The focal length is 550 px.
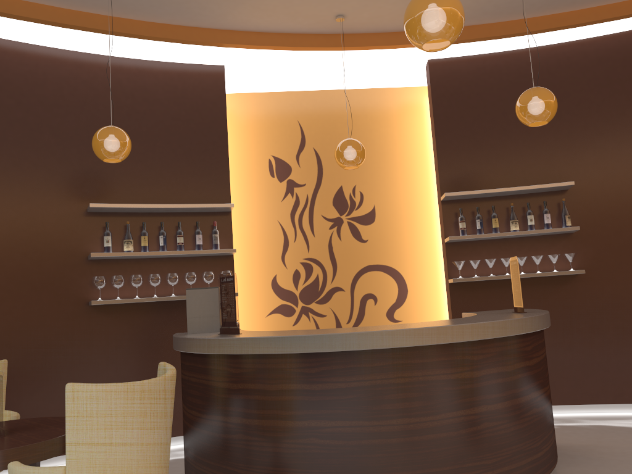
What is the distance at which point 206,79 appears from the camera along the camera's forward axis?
224 inches

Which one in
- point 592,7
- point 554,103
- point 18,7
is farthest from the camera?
point 592,7

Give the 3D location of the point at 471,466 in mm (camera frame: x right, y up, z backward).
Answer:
(875, -1292, -3085)

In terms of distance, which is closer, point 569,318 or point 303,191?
point 569,318

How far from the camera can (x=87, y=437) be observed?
2.26 meters

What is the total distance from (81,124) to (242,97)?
2006mm

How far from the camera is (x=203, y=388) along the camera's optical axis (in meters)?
3.55

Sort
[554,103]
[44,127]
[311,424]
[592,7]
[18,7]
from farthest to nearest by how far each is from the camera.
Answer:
[592,7], [44,127], [18,7], [554,103], [311,424]

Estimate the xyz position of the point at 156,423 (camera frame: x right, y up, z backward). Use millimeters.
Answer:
(-725, -848, -2486)

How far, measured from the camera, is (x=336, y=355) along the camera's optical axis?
10.1 ft

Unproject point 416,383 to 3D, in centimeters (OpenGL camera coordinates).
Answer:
(56, -82, -307)

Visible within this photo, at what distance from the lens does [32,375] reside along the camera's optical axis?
4693 millimetres

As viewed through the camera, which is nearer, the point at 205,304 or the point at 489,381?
the point at 489,381

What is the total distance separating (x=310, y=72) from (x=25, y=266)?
3589 mm

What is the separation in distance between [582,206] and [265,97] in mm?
3714

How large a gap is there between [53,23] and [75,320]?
8.64 ft

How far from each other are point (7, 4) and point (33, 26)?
0.29 metres

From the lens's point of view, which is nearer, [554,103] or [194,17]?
[554,103]

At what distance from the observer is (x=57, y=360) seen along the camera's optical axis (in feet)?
15.8

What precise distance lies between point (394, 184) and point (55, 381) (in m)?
4.12

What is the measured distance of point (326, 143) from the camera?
654cm

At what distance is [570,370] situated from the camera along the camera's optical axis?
542cm

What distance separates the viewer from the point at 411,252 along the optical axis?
21.2 feet
